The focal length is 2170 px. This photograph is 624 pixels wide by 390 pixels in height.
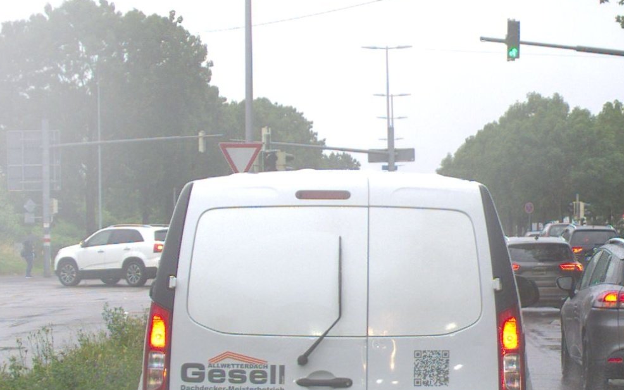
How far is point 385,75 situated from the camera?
890 cm

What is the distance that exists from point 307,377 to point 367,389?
25 centimetres

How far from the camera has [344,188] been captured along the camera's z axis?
8975 mm

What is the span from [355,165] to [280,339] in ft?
2.54

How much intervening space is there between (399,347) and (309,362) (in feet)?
1.22

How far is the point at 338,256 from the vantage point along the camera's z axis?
29.2ft

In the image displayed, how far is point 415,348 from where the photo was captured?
8.85m

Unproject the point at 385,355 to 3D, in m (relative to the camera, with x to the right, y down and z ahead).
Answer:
(0.30, 0.65, 8.85)

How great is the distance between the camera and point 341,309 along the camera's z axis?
8.86 m

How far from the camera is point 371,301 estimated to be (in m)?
8.84

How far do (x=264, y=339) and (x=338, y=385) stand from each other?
355mm

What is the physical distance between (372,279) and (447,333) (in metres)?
0.38

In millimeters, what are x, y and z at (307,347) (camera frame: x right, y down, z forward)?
(-16, 616, 8839)

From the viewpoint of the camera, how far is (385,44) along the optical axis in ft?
29.1

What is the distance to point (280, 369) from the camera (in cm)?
884

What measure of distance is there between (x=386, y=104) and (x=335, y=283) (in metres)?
0.76

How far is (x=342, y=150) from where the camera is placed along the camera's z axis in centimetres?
887

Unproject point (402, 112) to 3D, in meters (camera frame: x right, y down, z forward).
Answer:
(0.37, -0.33, 8.86)
